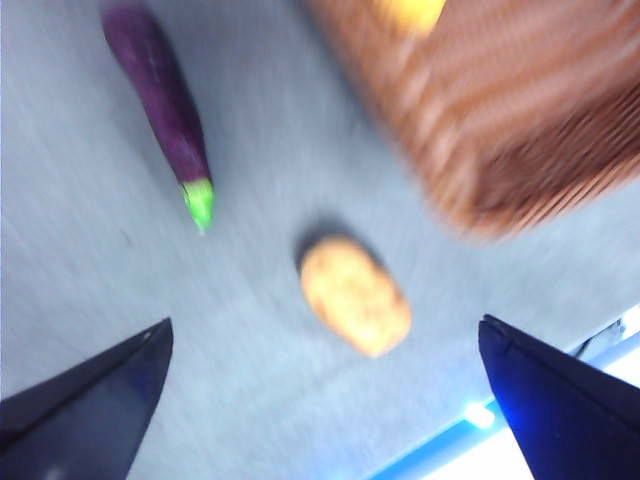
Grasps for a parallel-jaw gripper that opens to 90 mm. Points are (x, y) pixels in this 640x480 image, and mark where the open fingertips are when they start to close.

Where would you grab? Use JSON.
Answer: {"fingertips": [[317, 334], [384, 254]]}

